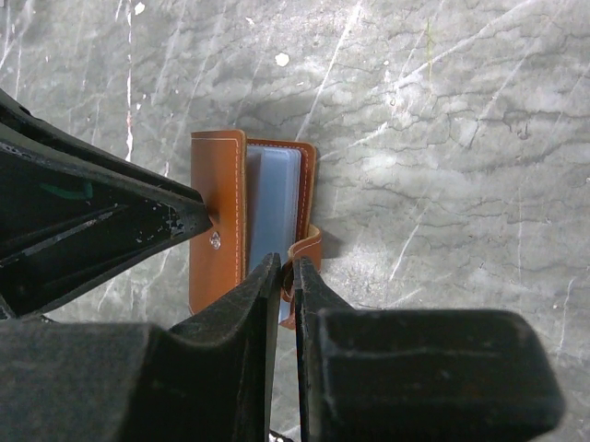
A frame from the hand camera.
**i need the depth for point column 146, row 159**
245 millimeters

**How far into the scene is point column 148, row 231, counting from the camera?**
153 millimeters

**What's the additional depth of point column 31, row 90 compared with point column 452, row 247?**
126 millimeters

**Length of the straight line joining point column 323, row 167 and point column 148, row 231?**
89 millimeters

